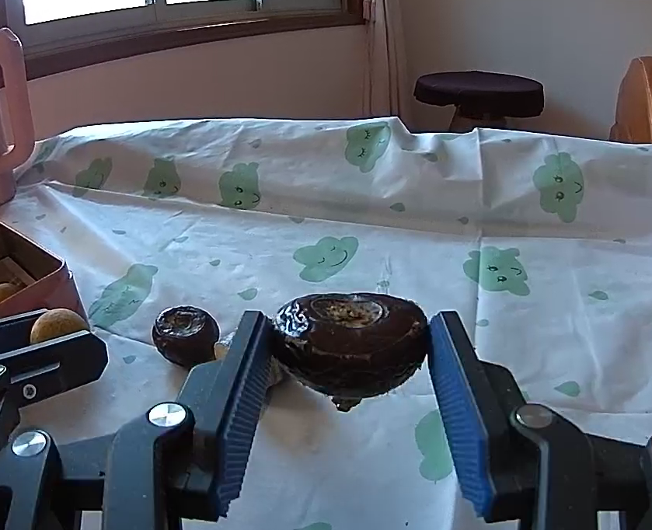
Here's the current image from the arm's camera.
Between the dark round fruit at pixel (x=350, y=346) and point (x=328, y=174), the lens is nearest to the dark round fruit at pixel (x=350, y=346).
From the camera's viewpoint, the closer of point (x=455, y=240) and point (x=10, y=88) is point (x=455, y=240).
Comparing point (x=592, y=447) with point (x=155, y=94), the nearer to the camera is point (x=592, y=447).
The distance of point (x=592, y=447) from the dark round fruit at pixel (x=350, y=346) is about 62mm.
